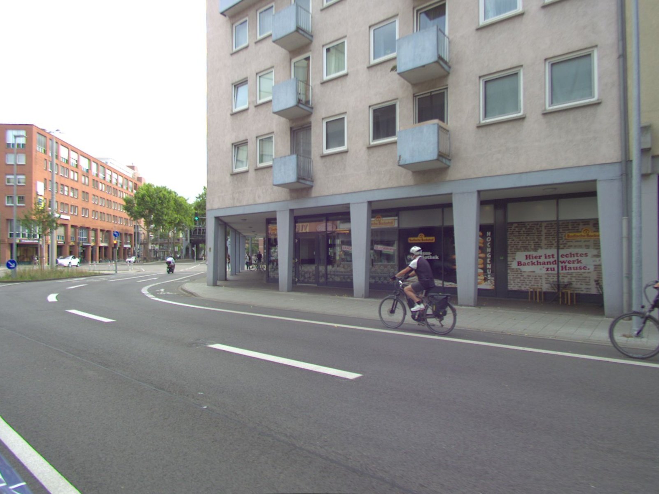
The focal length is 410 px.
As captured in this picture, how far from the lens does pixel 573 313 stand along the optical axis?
10.7 metres

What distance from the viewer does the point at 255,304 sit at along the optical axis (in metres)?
14.0

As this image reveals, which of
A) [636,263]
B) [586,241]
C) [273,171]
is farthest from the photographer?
[273,171]

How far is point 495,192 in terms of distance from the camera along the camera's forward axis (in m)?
13.6

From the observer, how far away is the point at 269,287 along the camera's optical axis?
61.9 feet

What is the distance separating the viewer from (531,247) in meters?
14.2

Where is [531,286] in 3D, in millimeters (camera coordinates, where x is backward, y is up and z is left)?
(-14172, -1299, -6771)

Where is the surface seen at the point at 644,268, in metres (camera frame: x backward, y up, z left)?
(-9.95, -0.49, -7.32)

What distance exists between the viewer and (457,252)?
1571 centimetres

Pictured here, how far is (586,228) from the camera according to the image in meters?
13.2

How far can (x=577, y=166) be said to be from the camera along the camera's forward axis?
10.8 m

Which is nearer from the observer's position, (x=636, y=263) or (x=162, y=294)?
(x=636, y=263)

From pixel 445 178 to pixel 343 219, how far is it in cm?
965

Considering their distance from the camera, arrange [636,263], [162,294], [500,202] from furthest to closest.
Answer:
[162,294] → [500,202] → [636,263]

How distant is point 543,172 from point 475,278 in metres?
3.31

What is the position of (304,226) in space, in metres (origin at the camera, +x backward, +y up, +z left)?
(-23.31, 1.16, 1.41)

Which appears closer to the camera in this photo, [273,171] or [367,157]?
[367,157]

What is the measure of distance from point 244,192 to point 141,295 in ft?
20.2

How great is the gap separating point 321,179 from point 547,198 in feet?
25.6

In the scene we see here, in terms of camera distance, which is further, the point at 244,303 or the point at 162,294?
the point at 162,294

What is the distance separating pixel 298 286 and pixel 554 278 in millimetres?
10365

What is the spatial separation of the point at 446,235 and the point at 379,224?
2.95m

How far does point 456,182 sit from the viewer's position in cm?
1270
